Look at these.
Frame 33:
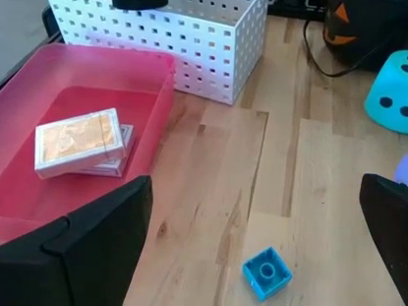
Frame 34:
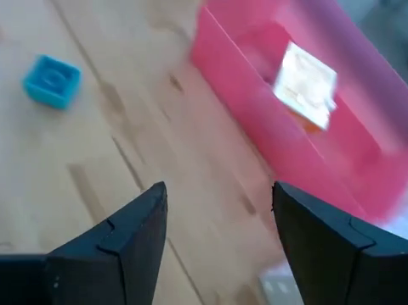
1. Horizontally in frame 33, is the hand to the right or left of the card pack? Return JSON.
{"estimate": "right"}
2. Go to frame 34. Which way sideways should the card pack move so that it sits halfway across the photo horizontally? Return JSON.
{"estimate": "left"}
